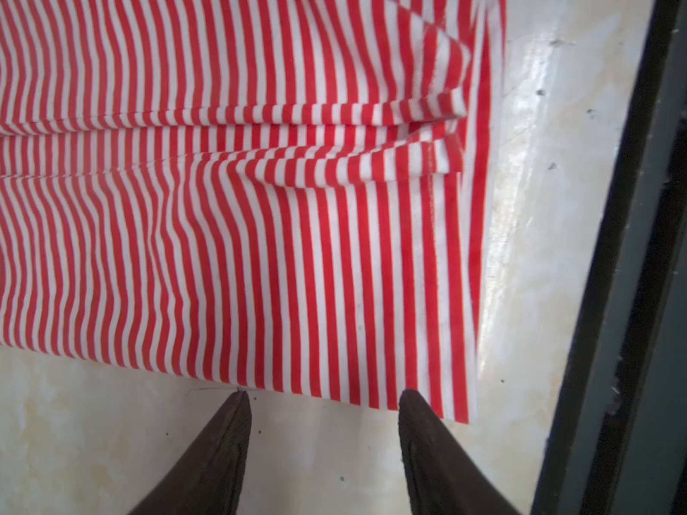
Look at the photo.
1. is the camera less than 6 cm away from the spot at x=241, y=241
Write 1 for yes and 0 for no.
0
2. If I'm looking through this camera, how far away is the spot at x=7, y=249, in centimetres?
16.5
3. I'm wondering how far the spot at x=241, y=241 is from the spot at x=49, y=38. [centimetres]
15.7
